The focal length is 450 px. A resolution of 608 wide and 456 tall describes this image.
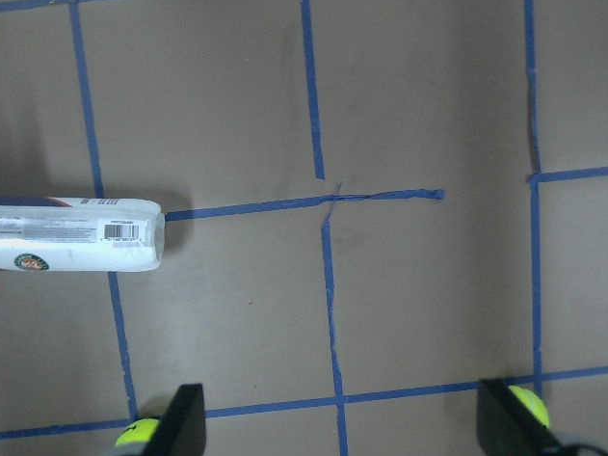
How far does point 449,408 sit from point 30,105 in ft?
1.922

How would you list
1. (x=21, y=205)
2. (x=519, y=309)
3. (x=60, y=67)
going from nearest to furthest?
1. (x=21, y=205)
2. (x=60, y=67)
3. (x=519, y=309)

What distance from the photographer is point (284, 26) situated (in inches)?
18.62

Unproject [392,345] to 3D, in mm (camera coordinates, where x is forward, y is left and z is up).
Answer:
(524, -104, -138)

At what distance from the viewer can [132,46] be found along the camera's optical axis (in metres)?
0.472

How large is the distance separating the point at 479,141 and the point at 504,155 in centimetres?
3.3

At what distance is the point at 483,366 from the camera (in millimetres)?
529

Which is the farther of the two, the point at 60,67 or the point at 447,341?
the point at 447,341

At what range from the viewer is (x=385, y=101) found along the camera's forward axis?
0.486m

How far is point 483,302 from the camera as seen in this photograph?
0.519 m

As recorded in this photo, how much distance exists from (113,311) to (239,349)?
0.150 meters

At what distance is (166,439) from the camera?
0.112m

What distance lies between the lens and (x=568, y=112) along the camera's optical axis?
0.491m

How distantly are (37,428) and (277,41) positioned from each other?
526 millimetres

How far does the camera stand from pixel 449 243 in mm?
508

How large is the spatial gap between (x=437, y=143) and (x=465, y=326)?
0.703ft

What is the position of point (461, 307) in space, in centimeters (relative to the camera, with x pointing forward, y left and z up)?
(51.9, -18.2, -9.2)

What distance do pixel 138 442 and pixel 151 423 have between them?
28 millimetres

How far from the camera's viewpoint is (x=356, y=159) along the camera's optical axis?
0.494 metres

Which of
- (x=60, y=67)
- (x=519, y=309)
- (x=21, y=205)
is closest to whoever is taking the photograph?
(x=21, y=205)

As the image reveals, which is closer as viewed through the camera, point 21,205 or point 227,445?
point 21,205

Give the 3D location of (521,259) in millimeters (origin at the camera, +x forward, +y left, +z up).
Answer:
(513, -250, -36)

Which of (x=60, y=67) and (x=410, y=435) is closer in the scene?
(x=60, y=67)
